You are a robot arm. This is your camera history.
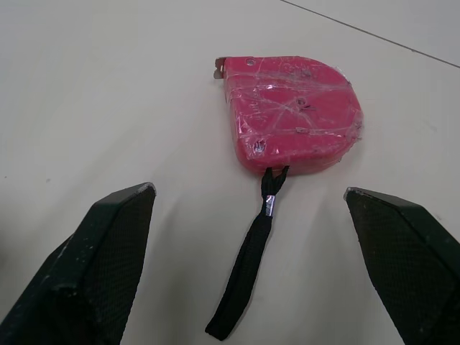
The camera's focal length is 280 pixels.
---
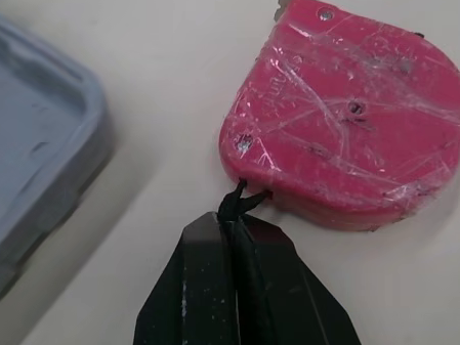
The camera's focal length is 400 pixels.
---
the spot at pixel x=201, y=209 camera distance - 10.7 centimeters
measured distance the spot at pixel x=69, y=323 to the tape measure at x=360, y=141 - 8.4 centimeters
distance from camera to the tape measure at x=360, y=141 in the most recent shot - 9.7 centimeters
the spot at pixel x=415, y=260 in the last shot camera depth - 10.0 centimeters
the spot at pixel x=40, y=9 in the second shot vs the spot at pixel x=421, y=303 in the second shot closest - the spot at pixel x=421, y=303 in the second shot
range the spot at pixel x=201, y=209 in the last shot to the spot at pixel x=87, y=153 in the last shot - 3.3 centimeters
